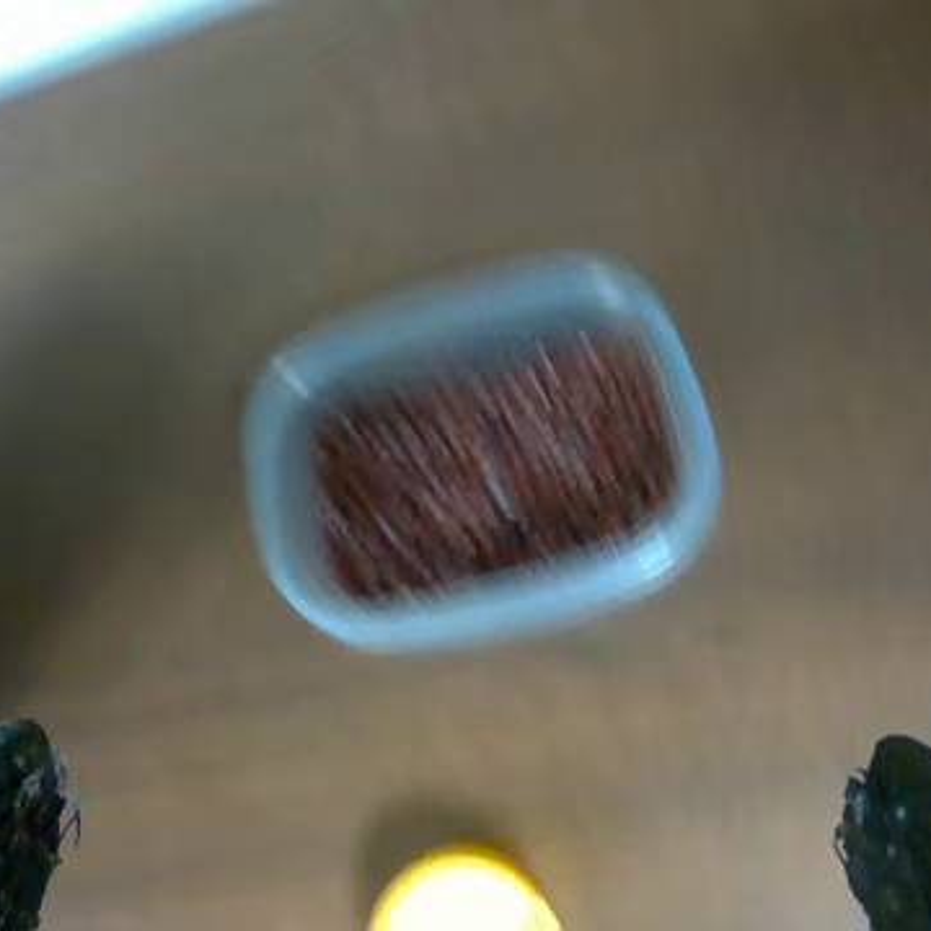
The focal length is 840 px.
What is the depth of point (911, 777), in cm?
8.5
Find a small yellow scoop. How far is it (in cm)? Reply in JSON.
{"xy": [459, 890], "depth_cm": 31.3}
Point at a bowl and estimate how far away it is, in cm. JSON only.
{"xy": [459, 321], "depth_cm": 32.3}
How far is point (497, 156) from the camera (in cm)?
39.7
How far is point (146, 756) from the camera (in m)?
0.356
